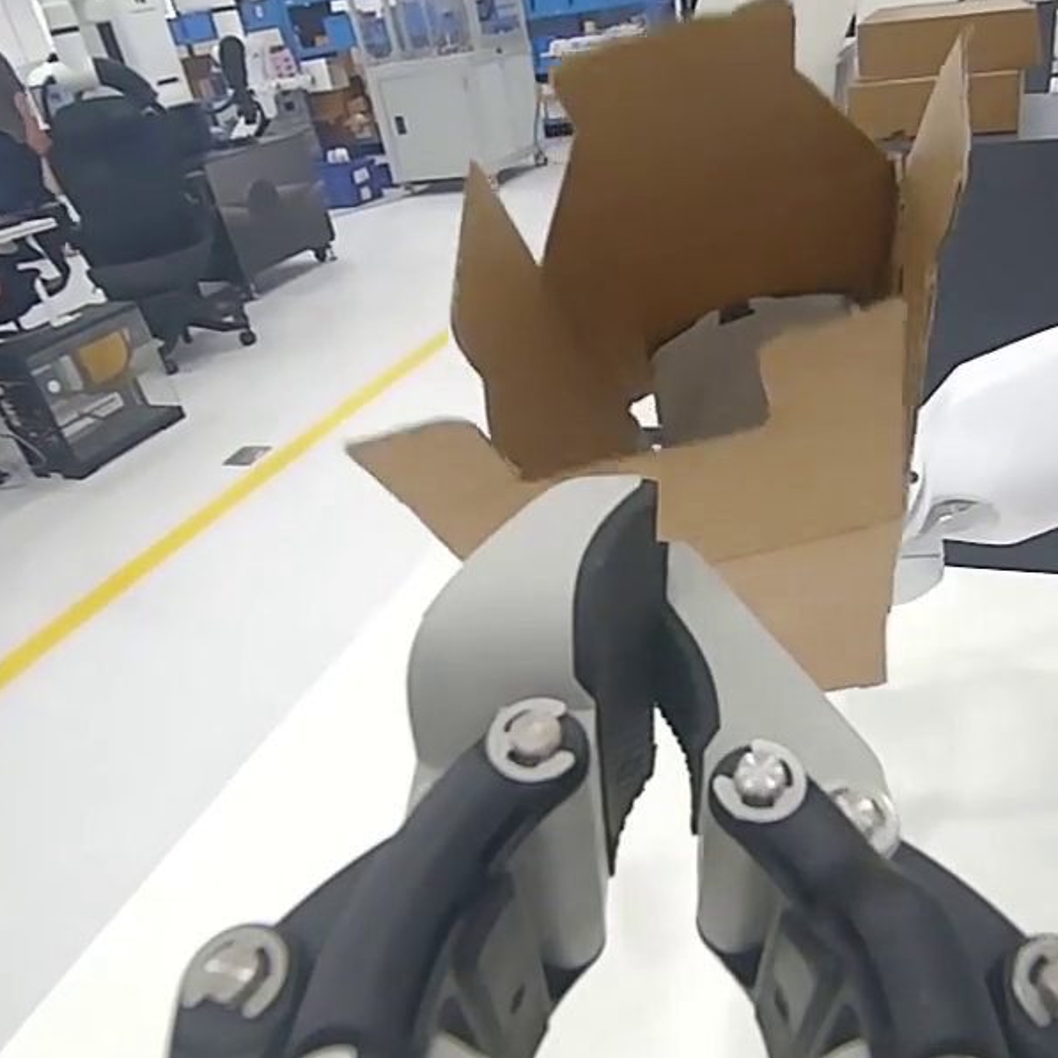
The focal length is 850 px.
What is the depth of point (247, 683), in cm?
171.4
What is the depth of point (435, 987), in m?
0.072
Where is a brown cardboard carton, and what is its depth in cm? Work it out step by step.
Pixel: (899, 43)
Edges: (858, 46), (1040, 30)
Size in pixels = √((1040 - 858)² + (46 - 30)²) = 183 px
Physical size ≈ 21.0 cm
Depth = focal length × physical size / size in pixels = 850 × 21.0 / 183 = 97.5 cm
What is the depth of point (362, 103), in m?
5.800
